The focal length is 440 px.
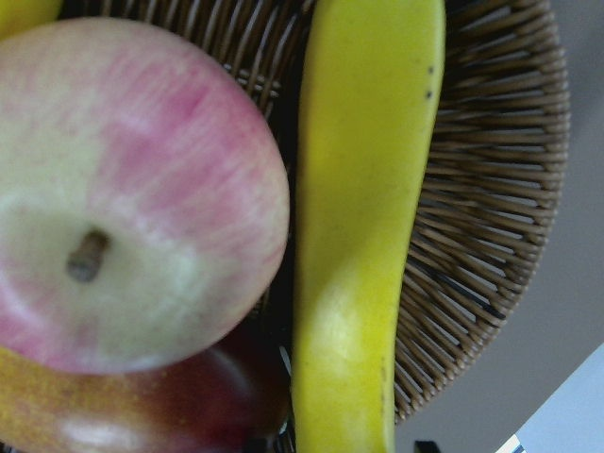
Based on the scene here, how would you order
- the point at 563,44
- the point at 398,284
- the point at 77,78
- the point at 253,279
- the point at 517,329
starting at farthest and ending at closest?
the point at 517,329
the point at 563,44
the point at 398,284
the point at 253,279
the point at 77,78

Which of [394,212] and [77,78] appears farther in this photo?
[394,212]

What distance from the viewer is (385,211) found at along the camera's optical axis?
0.120m

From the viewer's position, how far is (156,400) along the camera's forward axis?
0.122 meters

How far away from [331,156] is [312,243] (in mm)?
26

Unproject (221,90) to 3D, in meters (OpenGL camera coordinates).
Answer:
(-0.018, 0.030, -0.097)

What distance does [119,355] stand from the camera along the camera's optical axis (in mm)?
102

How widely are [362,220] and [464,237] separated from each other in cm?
5.9

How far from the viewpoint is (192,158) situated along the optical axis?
0.294 feet

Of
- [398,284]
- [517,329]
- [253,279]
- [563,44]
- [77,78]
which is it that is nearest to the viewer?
[77,78]

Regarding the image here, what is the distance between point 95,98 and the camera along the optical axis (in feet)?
0.270

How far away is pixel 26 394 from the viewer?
121mm

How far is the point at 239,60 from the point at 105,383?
103mm

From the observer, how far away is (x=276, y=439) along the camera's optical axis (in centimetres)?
14.5

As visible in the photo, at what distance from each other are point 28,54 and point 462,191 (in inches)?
5.24

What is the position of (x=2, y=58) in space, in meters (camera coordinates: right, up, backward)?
(-0.058, 0.032, -0.084)

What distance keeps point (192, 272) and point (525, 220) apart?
11.1 centimetres

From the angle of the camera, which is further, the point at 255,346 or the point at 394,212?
the point at 255,346

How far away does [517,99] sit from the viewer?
0.427ft

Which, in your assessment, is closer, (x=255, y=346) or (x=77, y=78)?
(x=77, y=78)

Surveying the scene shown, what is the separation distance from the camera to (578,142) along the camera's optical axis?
17.6 centimetres

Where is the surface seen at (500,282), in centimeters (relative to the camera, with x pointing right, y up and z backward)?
(7.1, -2.1, -15.5)

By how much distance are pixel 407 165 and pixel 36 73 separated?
87 mm
